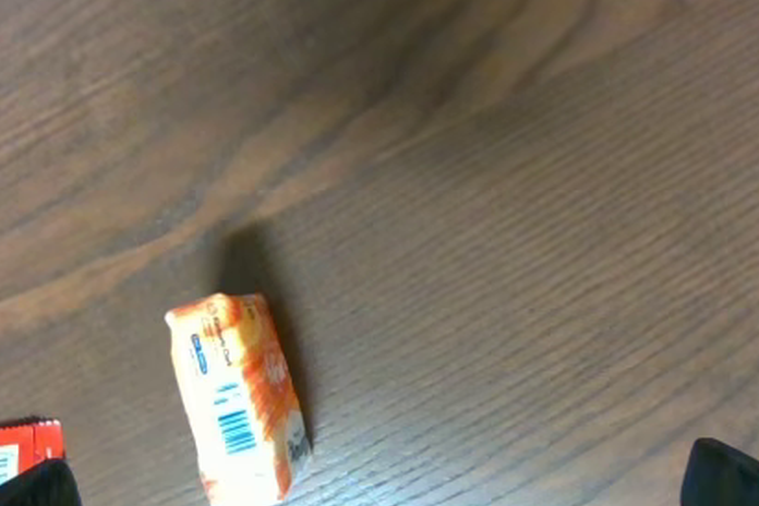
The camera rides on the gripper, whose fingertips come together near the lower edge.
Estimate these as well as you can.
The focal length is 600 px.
**Hey, is the small orange tissue pack located at (239, 397) within 60 mm of your fingertips right now? True or false?**
False

**Robot, how far forward along the gripper's pointing direction is the red packet located at (26, 444) from your fingertips?**
139 mm

**Quick one: lateral offset from the jaws to the red packet located at (26, 444)?**
153 mm to the left

